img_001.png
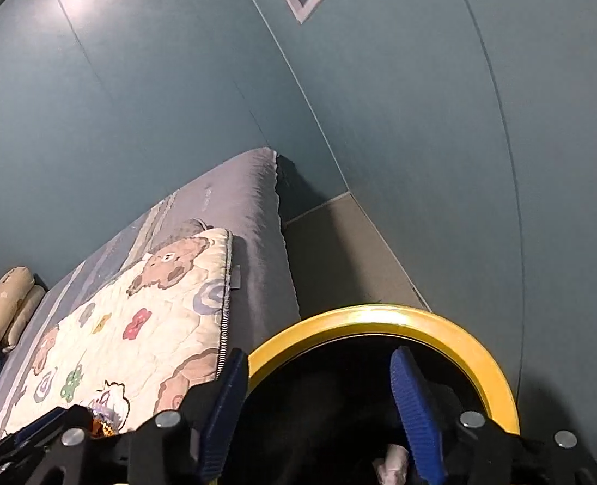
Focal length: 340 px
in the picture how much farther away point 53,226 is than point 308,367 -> 137.2cm
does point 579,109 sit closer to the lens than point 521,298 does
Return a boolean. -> True
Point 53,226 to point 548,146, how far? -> 228.8cm
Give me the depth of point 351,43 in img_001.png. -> 46.7cm
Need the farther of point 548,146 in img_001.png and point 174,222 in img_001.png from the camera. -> Point 174,222 in img_001.png
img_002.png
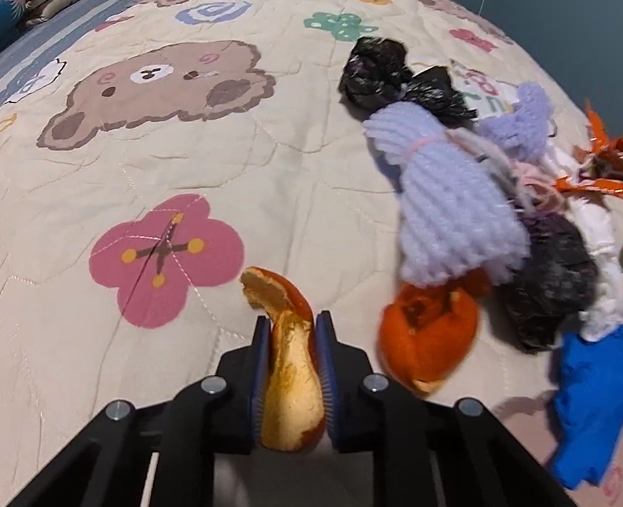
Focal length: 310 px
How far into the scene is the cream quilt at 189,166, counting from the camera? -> 18.4cm
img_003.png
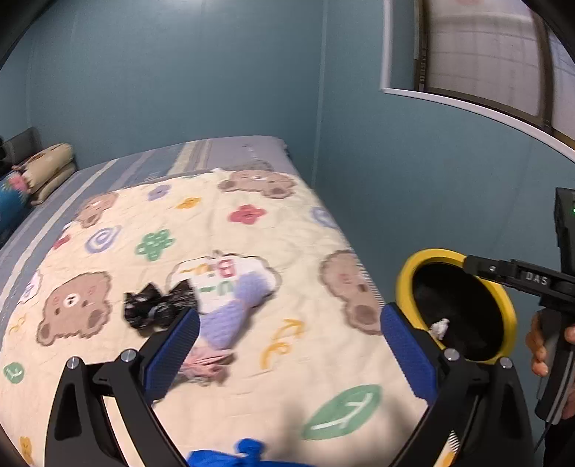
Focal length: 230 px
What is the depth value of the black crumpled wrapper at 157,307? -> 29.0cm
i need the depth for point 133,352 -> 6.2cm
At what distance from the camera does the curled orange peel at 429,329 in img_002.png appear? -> 11.2cm
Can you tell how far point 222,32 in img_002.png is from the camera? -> 30.3cm
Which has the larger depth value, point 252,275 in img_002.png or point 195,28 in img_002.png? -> Point 195,28 in img_002.png
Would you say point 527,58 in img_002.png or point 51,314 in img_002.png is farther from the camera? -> Point 527,58 in img_002.png
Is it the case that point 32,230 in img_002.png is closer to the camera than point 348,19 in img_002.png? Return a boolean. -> True
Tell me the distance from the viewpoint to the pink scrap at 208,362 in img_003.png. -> 23.2cm
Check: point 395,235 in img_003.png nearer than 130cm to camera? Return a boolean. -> True
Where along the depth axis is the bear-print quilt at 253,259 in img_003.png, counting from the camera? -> 40.9cm
